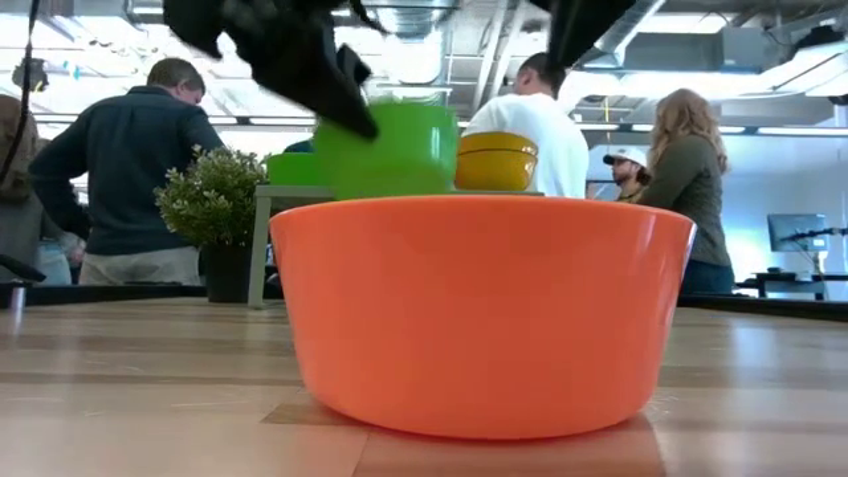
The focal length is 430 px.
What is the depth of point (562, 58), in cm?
31.9
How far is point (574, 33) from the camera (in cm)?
31.2
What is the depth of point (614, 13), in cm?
30.7
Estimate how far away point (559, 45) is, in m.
0.342
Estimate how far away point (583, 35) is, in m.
0.313
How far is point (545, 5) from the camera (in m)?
0.406
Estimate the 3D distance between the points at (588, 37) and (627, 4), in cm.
3.2
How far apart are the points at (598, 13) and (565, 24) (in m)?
0.038
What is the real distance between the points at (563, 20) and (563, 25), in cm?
0.4
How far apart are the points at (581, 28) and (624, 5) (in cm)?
3.2
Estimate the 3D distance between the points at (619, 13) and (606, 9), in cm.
1.0
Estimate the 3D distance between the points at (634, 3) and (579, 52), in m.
0.046
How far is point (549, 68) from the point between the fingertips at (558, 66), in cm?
1.1
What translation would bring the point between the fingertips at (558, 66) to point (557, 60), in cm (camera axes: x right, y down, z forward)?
0.2, -0.9, 0.9
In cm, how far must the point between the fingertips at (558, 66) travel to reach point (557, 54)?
1.5
